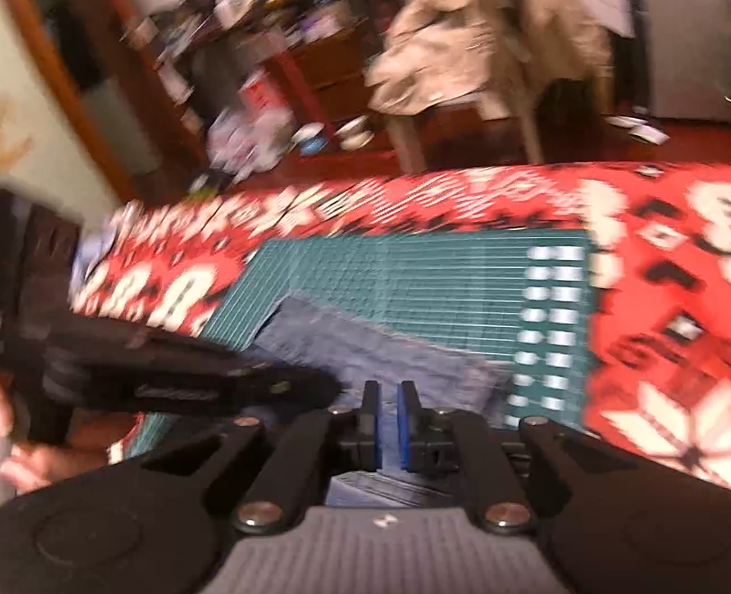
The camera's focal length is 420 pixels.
Between the point at (194, 214) and the point at (353, 141), the nearer to the camera turns out to be the point at (194, 214).
Between the point at (678, 332) and the point at (315, 556), the nearer to the camera turns out to be the point at (315, 556).
Between the point at (674, 242) and the point at (660, 318), the nearer to the camera turns out to be the point at (660, 318).
